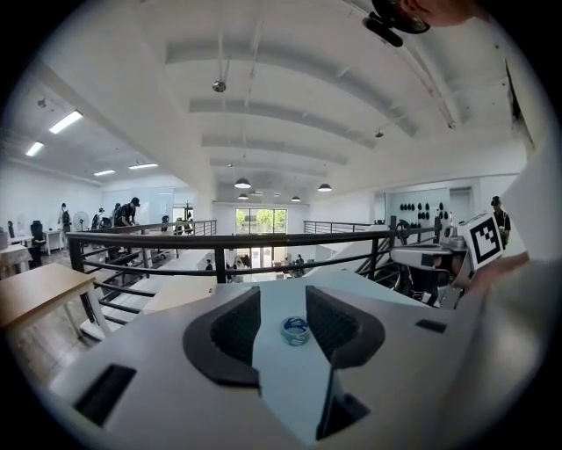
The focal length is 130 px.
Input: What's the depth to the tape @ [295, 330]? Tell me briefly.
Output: 1.2 ft from the camera.
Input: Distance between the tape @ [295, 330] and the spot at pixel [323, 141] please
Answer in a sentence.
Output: It comes to 15.7 ft.
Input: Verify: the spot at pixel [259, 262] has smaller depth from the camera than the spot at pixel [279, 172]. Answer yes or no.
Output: no
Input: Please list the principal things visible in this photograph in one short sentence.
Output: The photograph shows gripper jaws, a small round object on a pale blue surface, a black railing, tables, several people, ceiling lights and a black-and-white square marker.
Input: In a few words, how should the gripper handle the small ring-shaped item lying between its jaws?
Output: Grasp it gently by its outer sides.
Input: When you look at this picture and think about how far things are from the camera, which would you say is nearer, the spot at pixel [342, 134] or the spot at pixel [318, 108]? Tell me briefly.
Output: The spot at pixel [318, 108], by the look of it.
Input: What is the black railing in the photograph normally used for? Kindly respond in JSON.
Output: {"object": "black railing", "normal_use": "preventing people from falling over an edge"}
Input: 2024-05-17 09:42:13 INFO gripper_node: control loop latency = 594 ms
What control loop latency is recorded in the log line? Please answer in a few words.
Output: 594 ms
